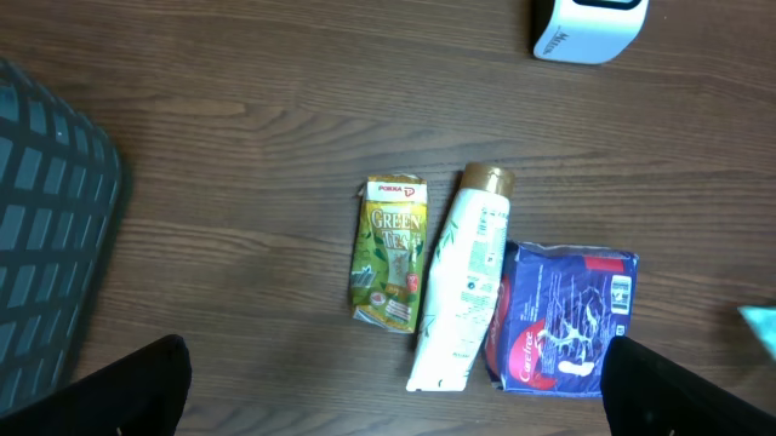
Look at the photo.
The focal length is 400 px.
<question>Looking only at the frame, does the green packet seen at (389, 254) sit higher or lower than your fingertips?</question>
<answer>higher</answer>
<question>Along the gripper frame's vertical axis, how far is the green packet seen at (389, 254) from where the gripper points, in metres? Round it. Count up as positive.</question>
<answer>-0.11</answer>
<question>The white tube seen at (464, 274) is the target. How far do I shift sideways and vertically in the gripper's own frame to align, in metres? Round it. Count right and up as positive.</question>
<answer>[0.07, -0.13]</answer>
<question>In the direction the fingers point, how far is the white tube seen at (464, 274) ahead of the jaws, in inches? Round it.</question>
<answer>9</answer>
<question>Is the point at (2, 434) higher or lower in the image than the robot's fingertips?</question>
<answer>lower</answer>
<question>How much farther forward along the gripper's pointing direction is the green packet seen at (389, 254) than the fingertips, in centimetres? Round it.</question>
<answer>22</answer>
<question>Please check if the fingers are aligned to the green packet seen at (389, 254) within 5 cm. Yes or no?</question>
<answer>no</answer>
